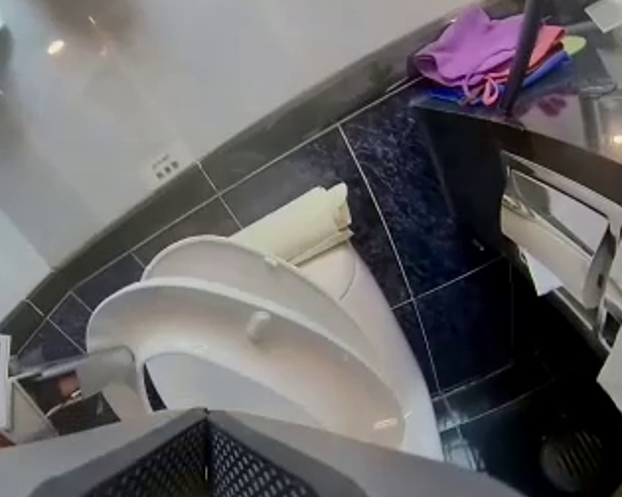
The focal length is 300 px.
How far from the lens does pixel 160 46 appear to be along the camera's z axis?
1.211 ft

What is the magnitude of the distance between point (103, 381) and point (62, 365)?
4.5cm

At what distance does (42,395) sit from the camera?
0.479ft

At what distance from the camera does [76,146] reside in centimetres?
41.0

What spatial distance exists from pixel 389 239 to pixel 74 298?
723mm

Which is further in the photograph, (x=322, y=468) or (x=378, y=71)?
(x=378, y=71)

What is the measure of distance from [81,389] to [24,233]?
1.836 feet

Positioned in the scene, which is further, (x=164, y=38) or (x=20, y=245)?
(x=20, y=245)

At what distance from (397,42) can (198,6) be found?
0.989ft

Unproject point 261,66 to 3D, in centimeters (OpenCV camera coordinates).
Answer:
(-6.0, -27.7, 41.4)

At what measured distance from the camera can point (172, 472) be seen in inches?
2.91

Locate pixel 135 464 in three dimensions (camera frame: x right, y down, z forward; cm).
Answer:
(-4.2, 5.8, 5.8)

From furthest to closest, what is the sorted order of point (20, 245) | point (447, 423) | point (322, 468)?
point (447, 423) > point (20, 245) > point (322, 468)

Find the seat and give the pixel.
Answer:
(257, 373)

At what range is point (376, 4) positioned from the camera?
395 mm

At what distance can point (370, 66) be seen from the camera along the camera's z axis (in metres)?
0.44

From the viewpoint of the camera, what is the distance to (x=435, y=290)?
0.67 m

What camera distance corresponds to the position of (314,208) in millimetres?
456
